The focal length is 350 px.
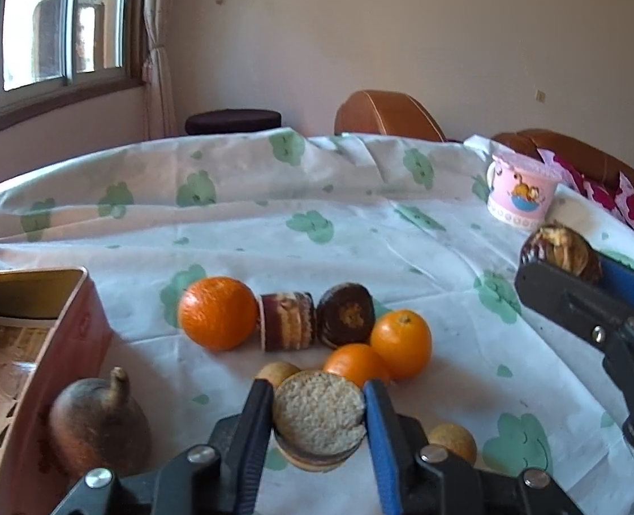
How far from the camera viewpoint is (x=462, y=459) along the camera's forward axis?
0.067m

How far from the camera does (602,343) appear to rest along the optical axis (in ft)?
0.255

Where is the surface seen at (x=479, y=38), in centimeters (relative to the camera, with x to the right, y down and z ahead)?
(119.0, -168.9, 200.8)

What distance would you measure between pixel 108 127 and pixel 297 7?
4.805ft

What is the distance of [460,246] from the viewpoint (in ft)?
1.070

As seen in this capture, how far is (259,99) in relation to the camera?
2282 millimetres

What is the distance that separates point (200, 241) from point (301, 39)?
2339mm

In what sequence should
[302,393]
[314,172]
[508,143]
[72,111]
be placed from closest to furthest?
[302,393], [314,172], [72,111], [508,143]

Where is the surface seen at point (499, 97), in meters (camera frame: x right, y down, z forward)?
(1.401, -1.300, 2.233)

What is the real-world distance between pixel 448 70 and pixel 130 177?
99.38 inches

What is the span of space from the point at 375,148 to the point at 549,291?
0.377 m

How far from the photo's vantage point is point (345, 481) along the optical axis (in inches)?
5.08

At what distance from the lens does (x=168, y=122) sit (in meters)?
2.063

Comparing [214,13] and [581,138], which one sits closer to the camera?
[214,13]

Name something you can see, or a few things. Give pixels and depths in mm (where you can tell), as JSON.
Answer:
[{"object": "open pink tin", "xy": [17, 277]}, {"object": "brown pear-shaped fruit", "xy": [99, 424], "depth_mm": 100}]

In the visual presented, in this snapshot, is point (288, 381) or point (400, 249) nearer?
point (288, 381)

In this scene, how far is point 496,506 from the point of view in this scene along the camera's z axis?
5.4cm

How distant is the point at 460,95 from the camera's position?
88.66 inches
